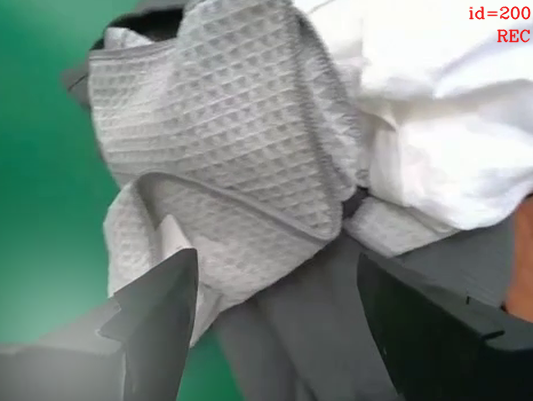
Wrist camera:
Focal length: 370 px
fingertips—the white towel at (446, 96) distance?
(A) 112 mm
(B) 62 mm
(A)

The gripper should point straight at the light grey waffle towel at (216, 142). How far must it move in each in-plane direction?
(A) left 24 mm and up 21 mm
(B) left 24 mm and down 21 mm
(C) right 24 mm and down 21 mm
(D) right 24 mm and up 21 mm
(A)

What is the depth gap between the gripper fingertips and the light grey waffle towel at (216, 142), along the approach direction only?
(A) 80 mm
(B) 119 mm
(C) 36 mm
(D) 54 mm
(A)

